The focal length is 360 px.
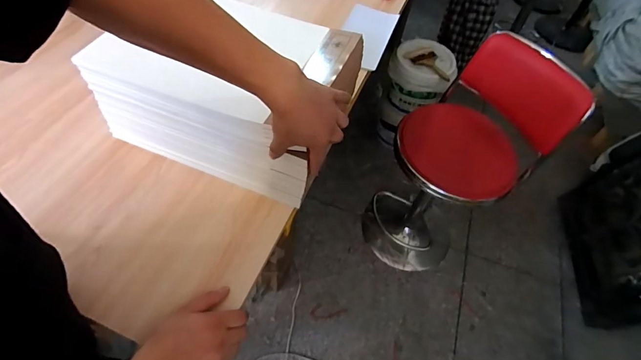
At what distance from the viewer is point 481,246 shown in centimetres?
148.7

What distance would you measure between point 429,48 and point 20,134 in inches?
52.79

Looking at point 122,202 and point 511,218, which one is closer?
point 122,202

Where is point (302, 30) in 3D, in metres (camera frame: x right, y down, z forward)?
(-0.031, -0.264, 0.631)

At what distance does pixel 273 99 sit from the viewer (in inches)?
14.73

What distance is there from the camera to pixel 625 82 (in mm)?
1867

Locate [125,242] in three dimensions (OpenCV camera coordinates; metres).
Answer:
(-0.312, 0.099, 0.571)

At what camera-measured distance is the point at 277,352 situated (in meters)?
1.20

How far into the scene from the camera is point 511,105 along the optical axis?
1.03m

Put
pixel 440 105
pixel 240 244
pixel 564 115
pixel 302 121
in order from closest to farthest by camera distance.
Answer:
1. pixel 302 121
2. pixel 240 244
3. pixel 564 115
4. pixel 440 105

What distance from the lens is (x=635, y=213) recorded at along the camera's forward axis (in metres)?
1.20

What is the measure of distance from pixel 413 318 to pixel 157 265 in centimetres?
104.6

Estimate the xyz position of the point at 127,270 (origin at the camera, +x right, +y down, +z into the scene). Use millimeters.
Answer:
(-294, 137, 543)

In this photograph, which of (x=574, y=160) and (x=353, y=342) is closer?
(x=353, y=342)

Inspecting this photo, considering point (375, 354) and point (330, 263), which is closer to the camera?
point (375, 354)

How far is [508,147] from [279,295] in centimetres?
91.7

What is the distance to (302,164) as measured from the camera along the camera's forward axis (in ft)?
1.71

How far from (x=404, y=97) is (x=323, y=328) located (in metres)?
0.97

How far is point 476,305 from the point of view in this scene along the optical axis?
4.506ft

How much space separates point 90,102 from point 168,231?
33.6 centimetres

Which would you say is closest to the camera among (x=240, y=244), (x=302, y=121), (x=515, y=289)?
(x=302, y=121)

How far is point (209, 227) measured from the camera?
1.949 ft

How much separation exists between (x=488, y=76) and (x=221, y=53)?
3.064ft
